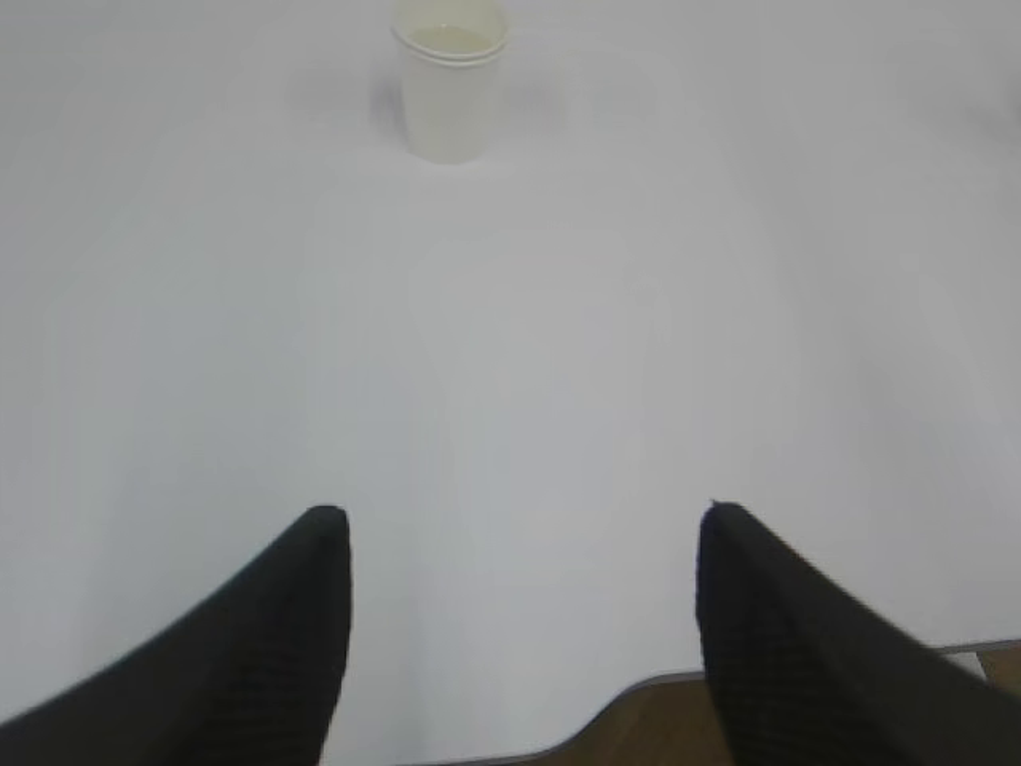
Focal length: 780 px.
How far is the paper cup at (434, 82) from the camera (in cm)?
47.5
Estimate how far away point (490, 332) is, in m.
0.44
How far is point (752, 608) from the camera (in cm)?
9.6
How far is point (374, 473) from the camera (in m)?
0.38
